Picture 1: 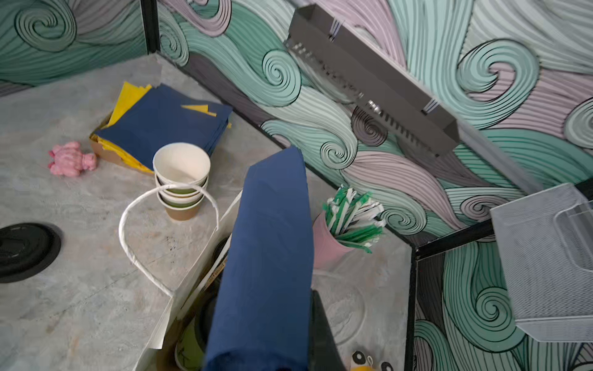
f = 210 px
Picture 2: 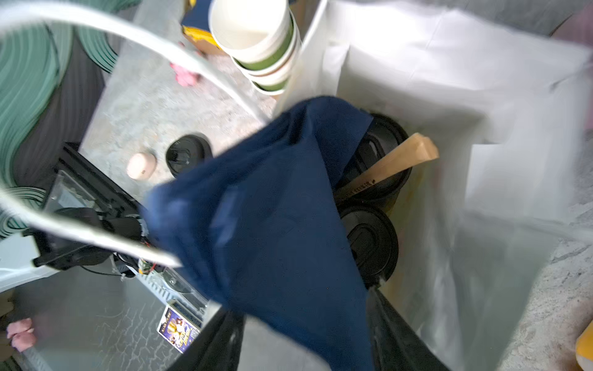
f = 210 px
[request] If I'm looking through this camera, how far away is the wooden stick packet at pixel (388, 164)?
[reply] Depth: 13 cm.
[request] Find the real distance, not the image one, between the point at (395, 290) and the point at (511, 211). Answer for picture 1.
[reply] About 36 cm.
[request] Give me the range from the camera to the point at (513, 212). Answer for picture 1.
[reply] Around 50 cm.
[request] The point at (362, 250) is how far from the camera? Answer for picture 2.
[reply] About 21 cm.
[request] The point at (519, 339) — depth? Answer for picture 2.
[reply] It's 29 cm away.
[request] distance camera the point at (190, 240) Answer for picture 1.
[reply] 47 cm from the camera.
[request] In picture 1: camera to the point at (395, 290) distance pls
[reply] The camera is 64 cm from the point at (395, 290).
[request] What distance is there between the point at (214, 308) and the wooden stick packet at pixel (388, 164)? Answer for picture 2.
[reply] I get 12 cm.
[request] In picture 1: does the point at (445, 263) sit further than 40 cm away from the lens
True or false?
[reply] true
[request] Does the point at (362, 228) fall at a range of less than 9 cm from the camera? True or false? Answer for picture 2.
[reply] false
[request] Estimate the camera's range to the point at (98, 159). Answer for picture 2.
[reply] It's about 50 cm away.
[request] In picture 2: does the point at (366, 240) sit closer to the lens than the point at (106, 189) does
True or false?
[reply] true
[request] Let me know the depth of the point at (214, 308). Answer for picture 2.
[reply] Around 7 cm.
